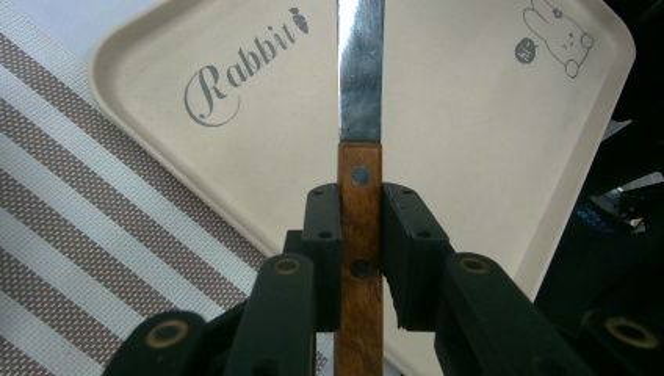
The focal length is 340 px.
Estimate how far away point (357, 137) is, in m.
0.09
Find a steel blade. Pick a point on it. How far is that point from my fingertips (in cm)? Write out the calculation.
Where the fingertips would meet: at (363, 207), depth ≈ 11.2 cm
Steel blade: at (360, 19), depth ≈ 9.2 cm
Forward = object depth - fingertip depth = 9.2 - 11.2 = -2.0 cm
Right of the fingertips ≈ -0.2 cm
Down from the fingertips ≈ -5.2 cm
Total distance = sqrt(forward^2 + right^2 + down^2) = sqrt((-2.0)^2 + (-0.2)^2 + (-5.2)^2) = 5.6 cm
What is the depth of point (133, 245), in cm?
15.2
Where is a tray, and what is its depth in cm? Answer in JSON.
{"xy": [213, 72], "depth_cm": 18.5}
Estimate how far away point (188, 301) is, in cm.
15.3
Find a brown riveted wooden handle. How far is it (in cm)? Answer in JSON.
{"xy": [357, 339], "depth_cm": 9.5}
